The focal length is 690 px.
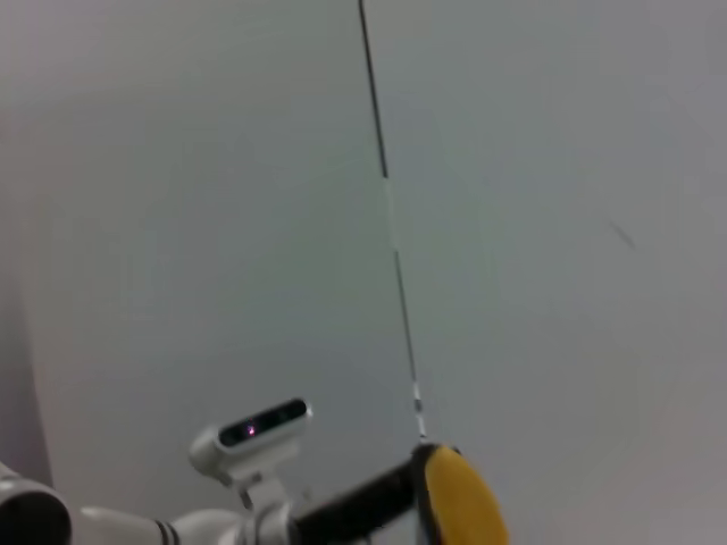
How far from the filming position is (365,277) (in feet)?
2.454

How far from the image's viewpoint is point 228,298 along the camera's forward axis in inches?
29.05

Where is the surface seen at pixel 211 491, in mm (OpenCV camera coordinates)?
(-173, 236, 754)

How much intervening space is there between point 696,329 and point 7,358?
2.439ft

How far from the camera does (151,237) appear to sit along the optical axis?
72.5 cm

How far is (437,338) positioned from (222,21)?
0.405 metres

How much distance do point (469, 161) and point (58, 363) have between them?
485 millimetres

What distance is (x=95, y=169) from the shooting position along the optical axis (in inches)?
28.08

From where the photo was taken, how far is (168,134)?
0.718m

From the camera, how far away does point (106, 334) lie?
729 mm

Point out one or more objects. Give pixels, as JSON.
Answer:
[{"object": "towel", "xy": [460, 505]}]

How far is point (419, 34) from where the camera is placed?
0.730 m

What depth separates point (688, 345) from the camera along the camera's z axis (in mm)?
775

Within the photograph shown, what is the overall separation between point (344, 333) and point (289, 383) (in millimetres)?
82

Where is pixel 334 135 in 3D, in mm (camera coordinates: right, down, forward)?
(-39, -148, 733)
